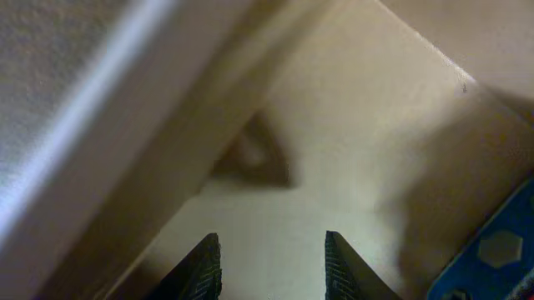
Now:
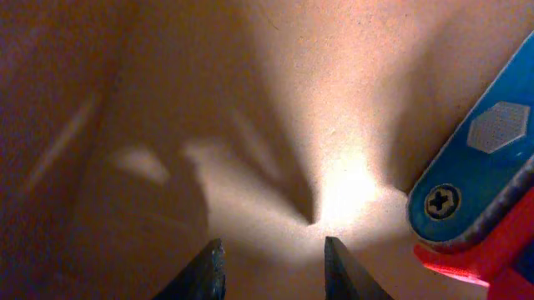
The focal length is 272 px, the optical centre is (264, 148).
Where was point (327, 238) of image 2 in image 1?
on the gripper
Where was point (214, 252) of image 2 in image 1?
on the gripper
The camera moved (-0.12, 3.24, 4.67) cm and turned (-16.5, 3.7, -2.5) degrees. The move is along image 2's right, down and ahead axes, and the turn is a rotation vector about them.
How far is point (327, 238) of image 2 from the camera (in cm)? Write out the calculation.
Same point in image 1: it moves with the camera, so can't triangulate
Depth by eye ≈ 8.7 cm
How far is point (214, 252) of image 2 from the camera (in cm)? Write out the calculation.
Same point in image 1: it moves with the camera, so can't triangulate
Depth by eye ≈ 7.7 cm
